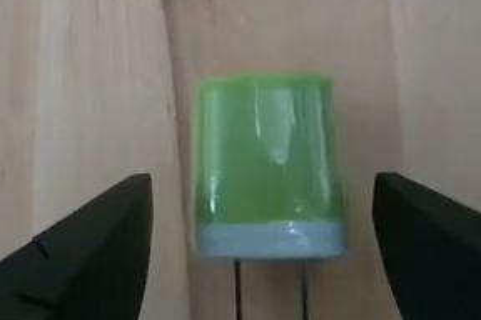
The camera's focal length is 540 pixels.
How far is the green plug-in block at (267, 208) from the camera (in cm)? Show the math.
Physical size ≈ 2.7 cm
Opposite edges: (194, 208), (343, 208)
Size in pixels = 343 - 194 = 149 px
Depth = focal length * physical size / size in pixels = 540 * 2.7 / 149 = 9.8 cm
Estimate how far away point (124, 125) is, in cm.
13.0
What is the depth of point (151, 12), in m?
0.136
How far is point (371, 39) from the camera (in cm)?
13.2
